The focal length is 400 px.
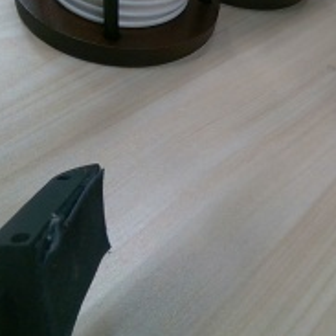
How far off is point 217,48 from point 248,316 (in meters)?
0.140

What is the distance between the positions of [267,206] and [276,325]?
0.151 ft

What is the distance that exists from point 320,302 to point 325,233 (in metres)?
0.028

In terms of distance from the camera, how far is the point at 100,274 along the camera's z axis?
0.429 feet

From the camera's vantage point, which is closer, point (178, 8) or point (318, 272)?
point (318, 272)

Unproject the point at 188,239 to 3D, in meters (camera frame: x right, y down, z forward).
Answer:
(0.008, 0.026, 0.143)

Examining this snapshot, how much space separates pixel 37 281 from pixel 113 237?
0.071 meters

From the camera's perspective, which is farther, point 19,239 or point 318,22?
point 318,22

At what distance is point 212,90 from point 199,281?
0.314 feet

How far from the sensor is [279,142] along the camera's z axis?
0.179 metres

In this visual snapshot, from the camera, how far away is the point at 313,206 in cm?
16.0

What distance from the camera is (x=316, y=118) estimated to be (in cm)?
19.3

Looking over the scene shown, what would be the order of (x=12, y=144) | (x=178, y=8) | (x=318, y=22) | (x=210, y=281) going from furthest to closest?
(x=318, y=22), (x=178, y=8), (x=12, y=144), (x=210, y=281)

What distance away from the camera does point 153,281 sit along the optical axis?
0.431 ft

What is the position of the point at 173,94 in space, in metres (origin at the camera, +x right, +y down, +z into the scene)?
(0.003, -0.034, 0.185)

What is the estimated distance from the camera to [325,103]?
201 millimetres

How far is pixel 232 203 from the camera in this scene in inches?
6.10

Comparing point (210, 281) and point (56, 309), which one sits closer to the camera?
point (56, 309)

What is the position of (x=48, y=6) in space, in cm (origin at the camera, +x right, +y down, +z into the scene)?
(-5.7, -7.7, 19.3)

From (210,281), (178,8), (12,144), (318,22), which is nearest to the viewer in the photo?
(210,281)

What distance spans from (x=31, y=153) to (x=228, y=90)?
96 mm

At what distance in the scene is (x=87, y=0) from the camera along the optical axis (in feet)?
0.607

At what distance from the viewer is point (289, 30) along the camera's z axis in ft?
0.772
